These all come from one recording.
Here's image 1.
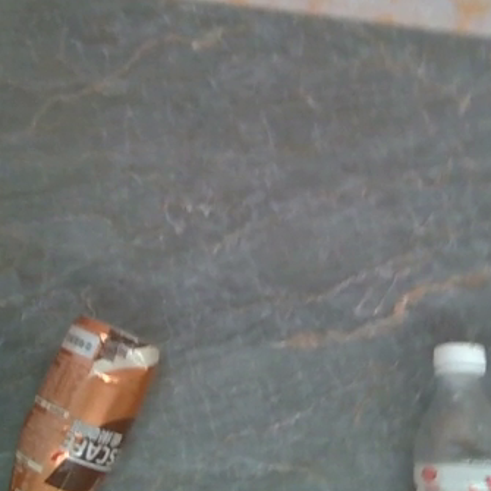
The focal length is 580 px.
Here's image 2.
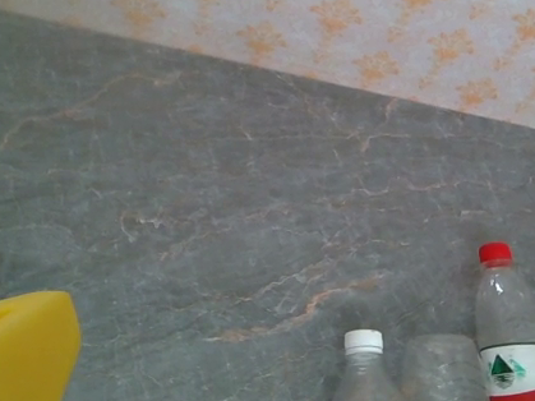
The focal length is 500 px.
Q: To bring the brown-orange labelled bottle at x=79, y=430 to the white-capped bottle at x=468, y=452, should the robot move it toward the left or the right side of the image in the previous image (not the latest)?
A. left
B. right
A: B
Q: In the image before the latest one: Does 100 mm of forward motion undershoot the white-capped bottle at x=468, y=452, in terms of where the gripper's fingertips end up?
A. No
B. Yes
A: B
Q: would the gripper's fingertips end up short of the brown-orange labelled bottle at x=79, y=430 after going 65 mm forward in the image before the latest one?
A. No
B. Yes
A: B
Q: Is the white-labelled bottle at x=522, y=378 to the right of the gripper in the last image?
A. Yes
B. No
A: A
